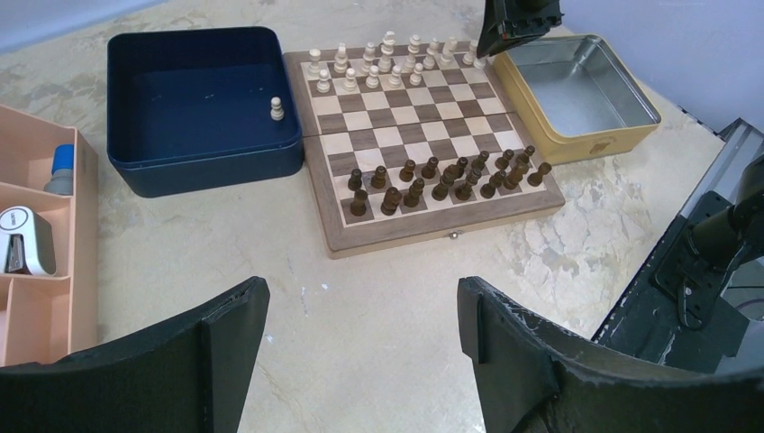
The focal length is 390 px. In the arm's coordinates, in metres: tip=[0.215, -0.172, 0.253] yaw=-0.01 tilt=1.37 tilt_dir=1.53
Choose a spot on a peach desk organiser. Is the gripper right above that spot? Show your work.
Peach desk organiser: pixel (49, 304)
Going straight down, the gripper lands at: (339, 380)
Error right in the picture ≈ -0.248 m
Error up in the picture ≈ 0.049 m
Picture right, in the arm's axes = (cos(yaw), sin(yaw)) = (cos(-0.01), sin(-0.01)) = (1.000, -0.010)
Picture up, in the arm's axes = (-sin(yaw), cos(yaw)) = (0.010, 1.000)
Move = error right * picture right + error up * picture up = -0.248 * (1.000, -0.010) + 0.049 * (0.010, 1.000) = (-0.248, 0.051) m
New position = tip + move = (0.215, -0.172) + (-0.248, 0.051) = (-0.033, -0.121) m
Length of the move = sqrt((-0.248)^2 + 0.051^2) = 0.253 m
Lined up (within 0.02 m)? 0.253 >= 0.02, so no
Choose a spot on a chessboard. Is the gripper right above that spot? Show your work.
Chessboard: pixel (447, 119)
Going straight down, the gripper lands at: (339, 380)
Error right in the picture ≈ 0.115 m
Error up in the picture ≈ 0.307 m
Picture right, in the arm's axes = (cos(yaw), sin(yaw)) = (cos(-0.01), sin(-0.01)) = (1.000, -0.010)
Picture up, in the arm's axes = (-sin(yaw), cos(yaw)) = (0.010, 1.000)
Move = error right * picture right + error up * picture up = 0.115 * (1.000, -0.010) + 0.307 * (0.010, 1.000) = (0.118, 0.306) m
New position = tip + move = (0.215, -0.172) + (0.118, 0.306) = (0.333, 0.134) m
Length of the move = sqrt(0.118^2 + 0.306^2) = 0.328 m
Lined up (within 0.02 m)? 0.328 >= 0.02, so no
